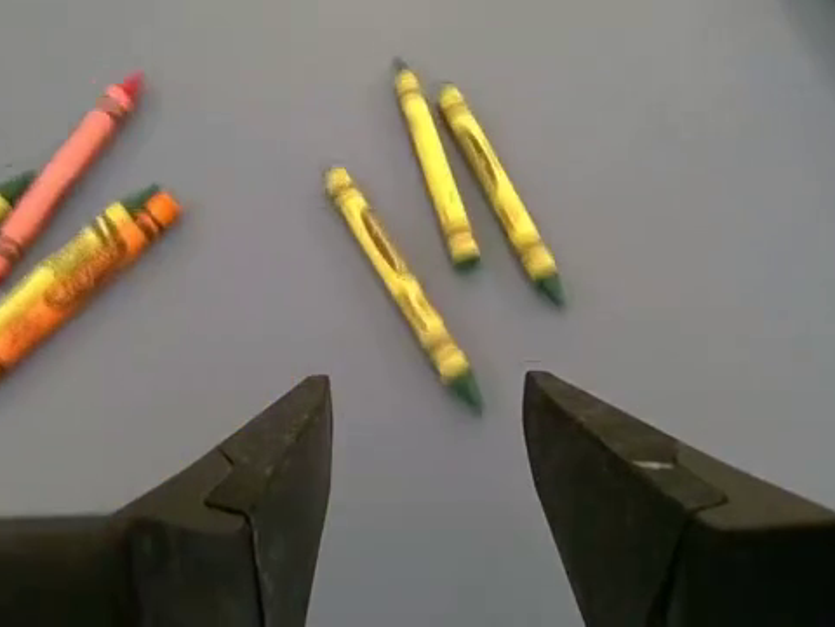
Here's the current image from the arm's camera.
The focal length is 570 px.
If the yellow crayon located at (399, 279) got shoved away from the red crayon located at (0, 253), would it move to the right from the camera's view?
Yes.

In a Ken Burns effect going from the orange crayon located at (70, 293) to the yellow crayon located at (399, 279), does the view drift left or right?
Right.

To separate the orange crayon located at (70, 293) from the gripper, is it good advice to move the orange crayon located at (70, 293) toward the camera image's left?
Yes.

